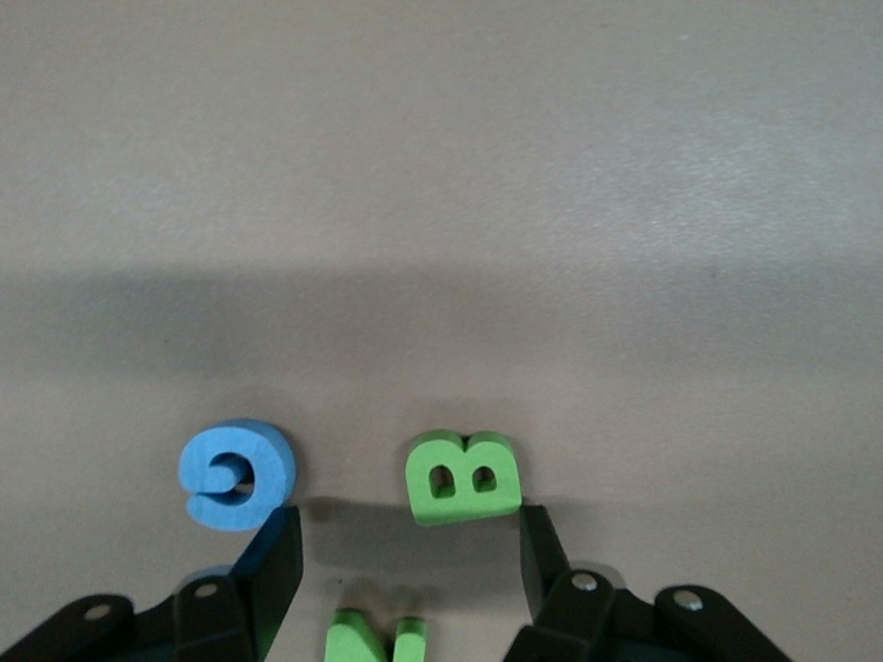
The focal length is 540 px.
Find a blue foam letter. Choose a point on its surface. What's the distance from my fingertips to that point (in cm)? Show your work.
Where the fingertips would meet: pixel (409, 527), depth ≈ 16.4 cm
Blue foam letter: pixel (218, 455), depth ≈ 15.3 cm
Forward = object depth - fingertip depth = 15.3 - 16.4 = -1.1 cm
Right of the fingertips ≈ -5.4 cm
Down from the fingertips ≈ -2.4 cm
Total distance = √(forward² + right² + down²) = √((-1.1)² + (-5.4)² + (-2.4)²) = 6.0 cm
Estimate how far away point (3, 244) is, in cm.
15.3
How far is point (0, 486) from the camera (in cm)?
16.3
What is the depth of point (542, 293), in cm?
14.9
